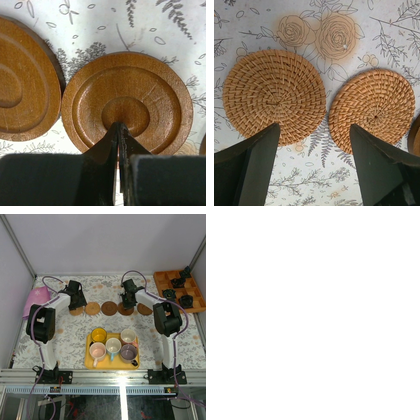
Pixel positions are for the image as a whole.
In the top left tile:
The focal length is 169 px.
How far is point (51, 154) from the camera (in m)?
0.035
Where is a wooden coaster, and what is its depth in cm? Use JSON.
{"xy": [126, 107], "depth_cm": 14.3}
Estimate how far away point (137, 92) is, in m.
0.135
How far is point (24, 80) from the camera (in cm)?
13.6
